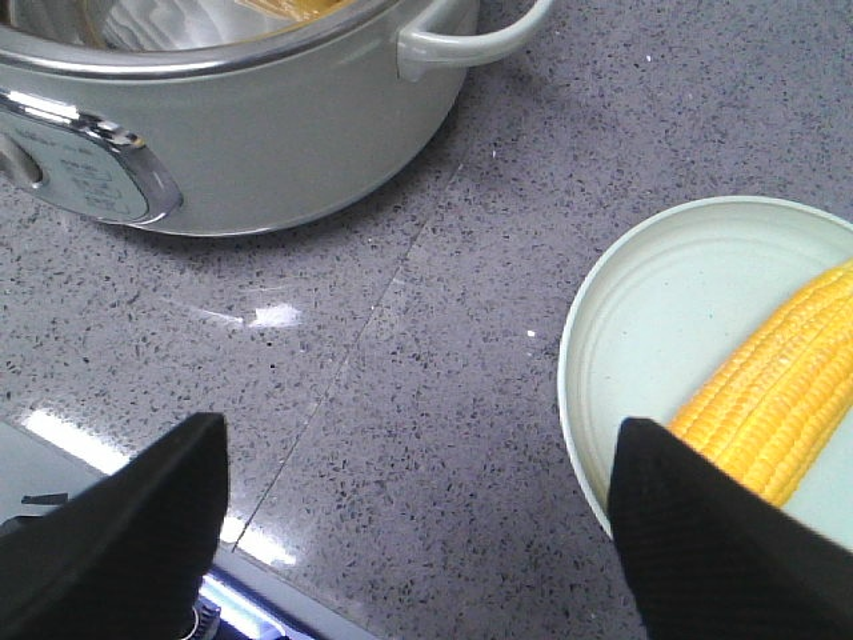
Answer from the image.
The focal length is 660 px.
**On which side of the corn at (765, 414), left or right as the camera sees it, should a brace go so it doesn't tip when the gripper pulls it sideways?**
left

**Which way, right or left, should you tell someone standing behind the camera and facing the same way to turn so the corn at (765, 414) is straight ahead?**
right

